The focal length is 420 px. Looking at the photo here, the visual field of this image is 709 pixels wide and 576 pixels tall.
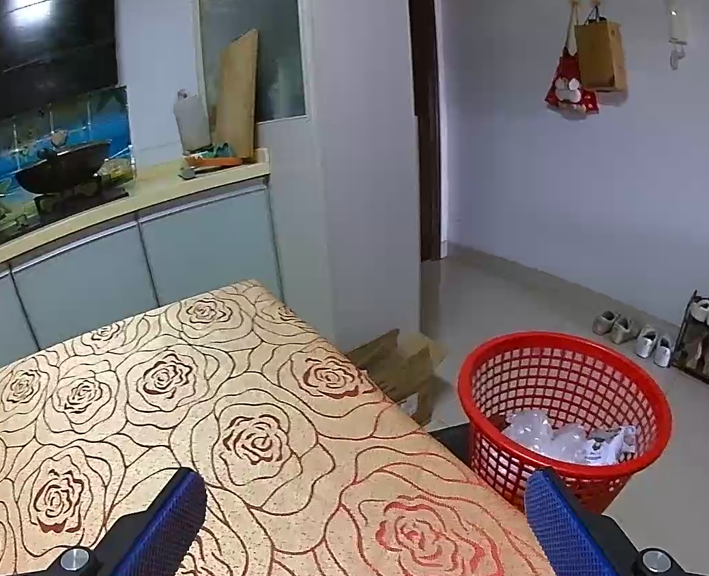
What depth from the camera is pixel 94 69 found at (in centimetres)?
110.9

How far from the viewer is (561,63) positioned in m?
1.584

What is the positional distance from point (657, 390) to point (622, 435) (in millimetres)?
60

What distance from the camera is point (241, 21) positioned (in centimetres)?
108.1

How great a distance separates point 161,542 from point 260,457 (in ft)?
0.721

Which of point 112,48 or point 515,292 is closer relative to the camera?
point 112,48

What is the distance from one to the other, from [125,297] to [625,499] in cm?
145.9

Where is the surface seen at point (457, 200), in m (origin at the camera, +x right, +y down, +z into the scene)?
(0.612, -0.538, 2.459)

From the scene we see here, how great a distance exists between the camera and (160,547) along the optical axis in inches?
2.79

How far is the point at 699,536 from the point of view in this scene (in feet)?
2.235

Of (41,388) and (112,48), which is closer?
(41,388)

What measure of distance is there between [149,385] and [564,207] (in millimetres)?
2034

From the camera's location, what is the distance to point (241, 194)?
3.725 feet

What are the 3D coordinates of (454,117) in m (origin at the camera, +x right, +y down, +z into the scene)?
(0.566, -1.011, 2.263)

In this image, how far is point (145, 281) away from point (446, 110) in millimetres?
1954

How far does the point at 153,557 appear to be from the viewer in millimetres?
67

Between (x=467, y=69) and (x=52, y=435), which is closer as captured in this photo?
(x=52, y=435)

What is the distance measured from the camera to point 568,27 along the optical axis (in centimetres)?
150.5

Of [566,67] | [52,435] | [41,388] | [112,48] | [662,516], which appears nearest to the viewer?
[52,435]

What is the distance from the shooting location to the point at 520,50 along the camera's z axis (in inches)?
69.79

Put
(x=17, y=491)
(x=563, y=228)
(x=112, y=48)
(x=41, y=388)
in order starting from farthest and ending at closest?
1. (x=563, y=228)
2. (x=112, y=48)
3. (x=41, y=388)
4. (x=17, y=491)

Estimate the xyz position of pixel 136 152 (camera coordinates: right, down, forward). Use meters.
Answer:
(-0.808, -0.540, 1.381)

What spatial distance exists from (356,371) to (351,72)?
0.814 m
